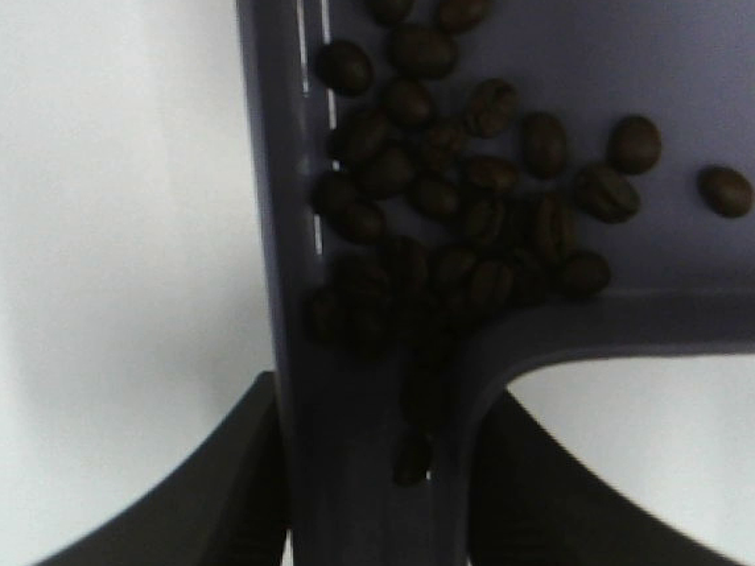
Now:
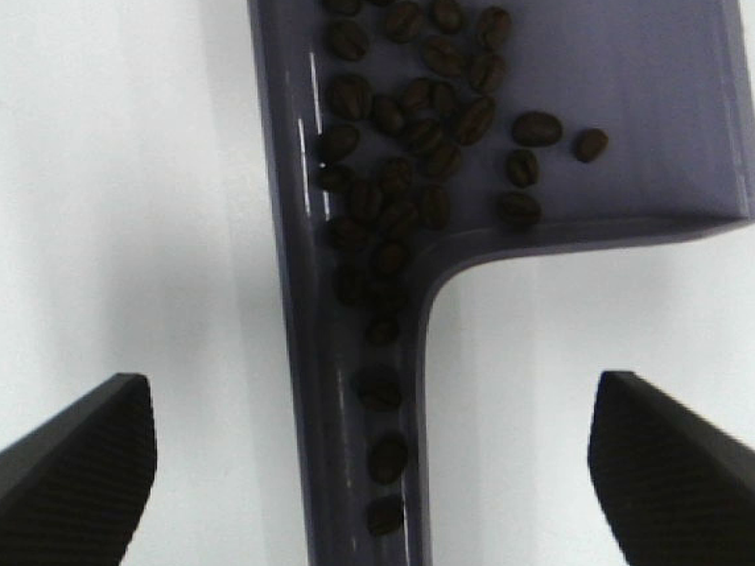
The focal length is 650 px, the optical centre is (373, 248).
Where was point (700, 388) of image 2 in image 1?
out of view
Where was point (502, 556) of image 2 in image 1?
out of view
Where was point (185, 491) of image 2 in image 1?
hidden
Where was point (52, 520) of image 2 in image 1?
on the gripper
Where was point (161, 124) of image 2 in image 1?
[183, 154]
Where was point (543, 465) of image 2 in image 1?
hidden
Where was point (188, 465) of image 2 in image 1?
hidden
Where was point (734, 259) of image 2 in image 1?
out of view
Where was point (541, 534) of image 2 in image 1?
out of view
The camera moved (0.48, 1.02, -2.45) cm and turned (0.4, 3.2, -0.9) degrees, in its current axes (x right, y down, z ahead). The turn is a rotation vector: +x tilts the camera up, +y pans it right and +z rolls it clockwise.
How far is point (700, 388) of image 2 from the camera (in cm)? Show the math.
Match in image 1: out of view, so can't triangulate
Estimated depth ≈ 17.2 cm
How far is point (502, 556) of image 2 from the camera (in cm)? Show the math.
Match in image 1: out of view, so can't triangulate
Estimated depth ≈ 17.8 cm
